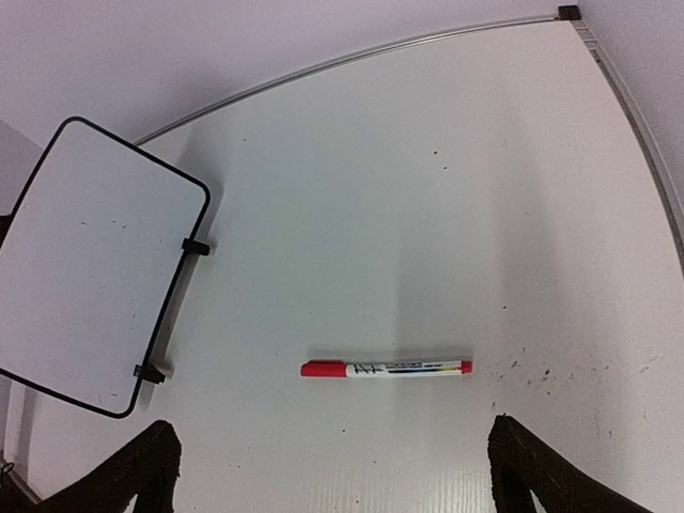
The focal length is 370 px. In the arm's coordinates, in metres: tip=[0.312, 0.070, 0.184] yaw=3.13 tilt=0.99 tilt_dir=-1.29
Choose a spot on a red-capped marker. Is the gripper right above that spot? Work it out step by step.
Red-capped marker: at (385, 369)
Spot straight below the gripper: (439, 429)
Error right in the picture ~ -0.039 m
Error up in the picture ~ 0.051 m
Picture right, in the arm's axes = (cos(yaw), sin(yaw)) = (cos(3.13), sin(3.13)) = (-1.000, 0.012)
Picture up, in the arm's axes = (-sin(yaw), cos(yaw)) = (-0.012, -1.000)
Move = error right * picture right + error up * picture up = -0.039 * (-1.000, 0.012) + 0.051 * (-0.012, -1.000) = (0.038, -0.051) m
Target = tip + move = (0.312, 0.070) + (0.038, -0.051) = (0.350, 0.019) m
Distance to move = sqrt(0.038**2 + (-0.051)**2) = 0.064 m
Lined up (within 0.02 m)? 0.064 >= 0.02, so no
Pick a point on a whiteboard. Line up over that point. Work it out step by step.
Whiteboard: at (96, 267)
Spot straight below the gripper: (439, 429)
Error right in the picture ~ -0.317 m
Error up in the picture ~ 0.147 m
Picture right, in the arm's axes = (cos(yaw), sin(yaw)) = (cos(3.13), sin(3.13)) = (-1.000, 0.012)
Picture up, in the arm's axes = (-sin(yaw), cos(yaw)) = (-0.012, -1.000)
Move = error right * picture right + error up * picture up = -0.317 * (-1.000, 0.012) + 0.147 * (-0.012, -1.000) = (0.315, -0.151) m
Target = tip + move = (0.312, 0.070) + (0.315, -0.151) = (0.627, -0.081) m
Distance to move = sqrt(0.315**2 + (-0.151)**2) = 0.349 m
Lined up to begin with (within 0.02 m)? 0.349 >= 0.02, so no
